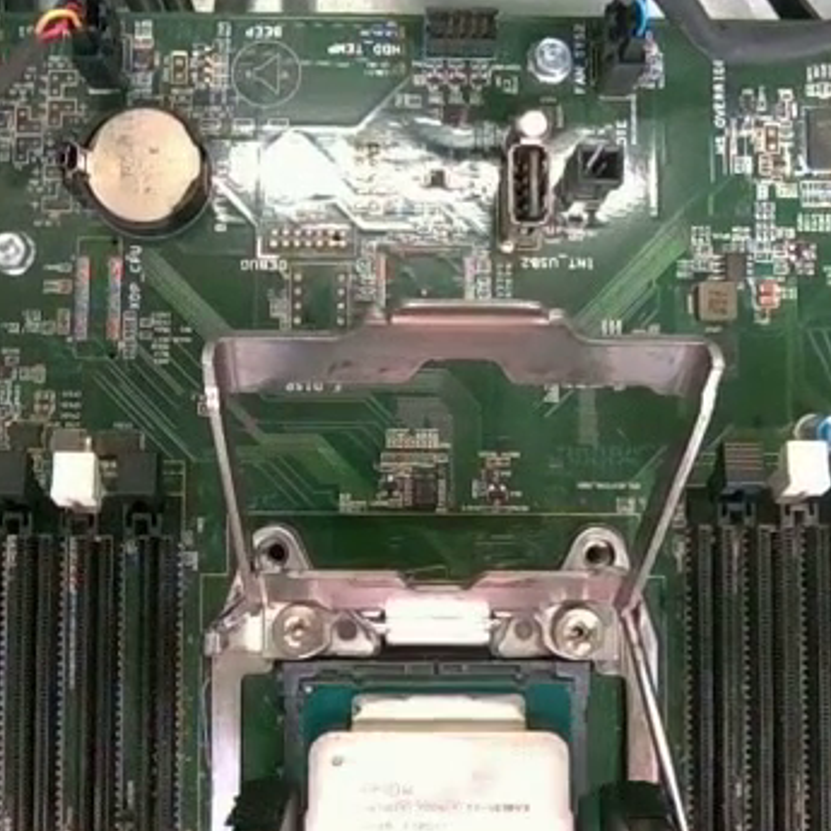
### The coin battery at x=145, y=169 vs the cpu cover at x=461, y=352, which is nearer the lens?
the cpu cover

